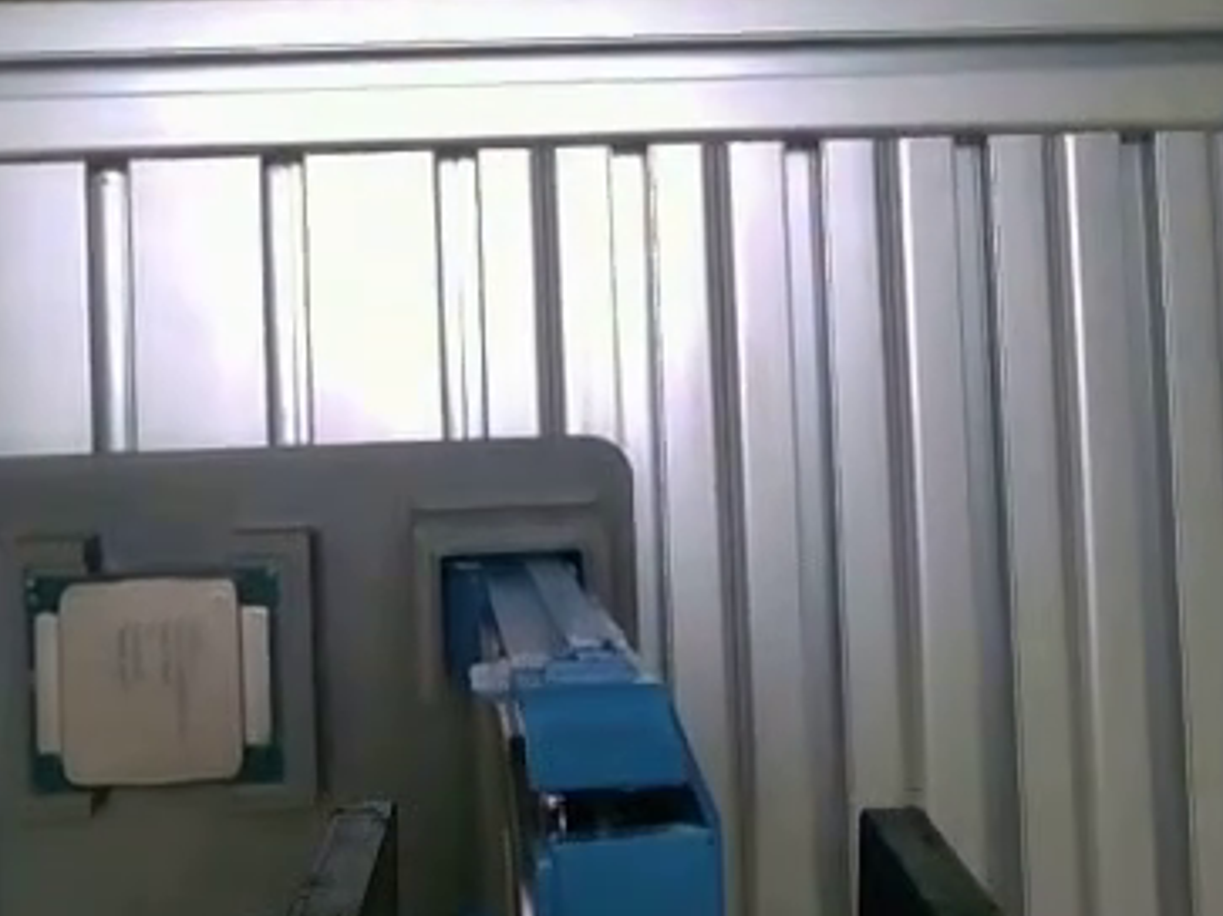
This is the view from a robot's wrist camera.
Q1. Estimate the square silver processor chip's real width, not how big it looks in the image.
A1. 0.042 m.

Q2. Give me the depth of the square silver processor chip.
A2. 0.270 m.

